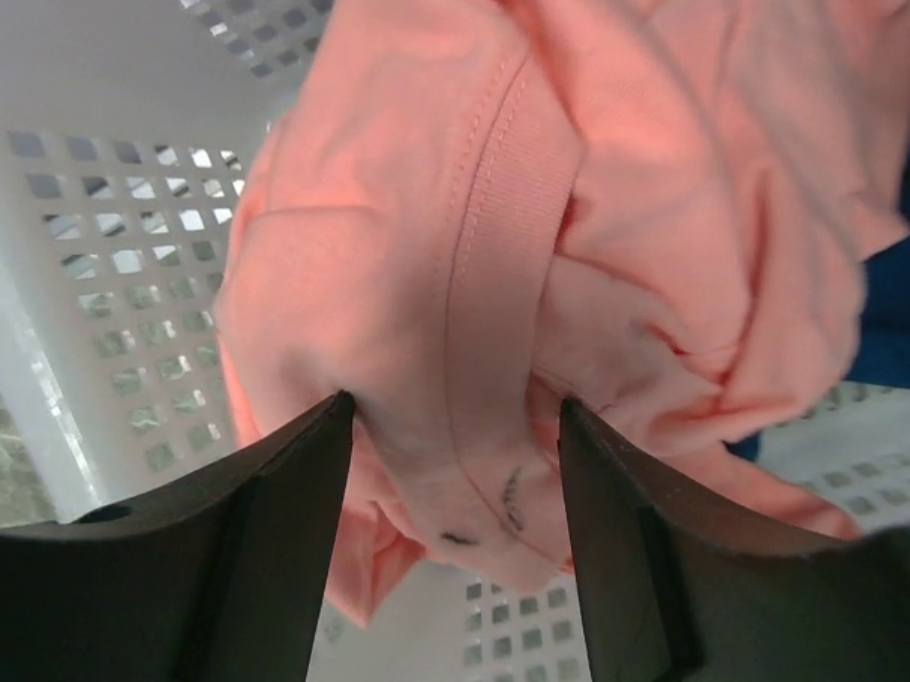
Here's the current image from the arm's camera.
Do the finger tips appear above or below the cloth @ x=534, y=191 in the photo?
Below.
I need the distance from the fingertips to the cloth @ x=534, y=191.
Approx. 6.0 cm.
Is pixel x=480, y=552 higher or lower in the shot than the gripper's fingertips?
Lower.
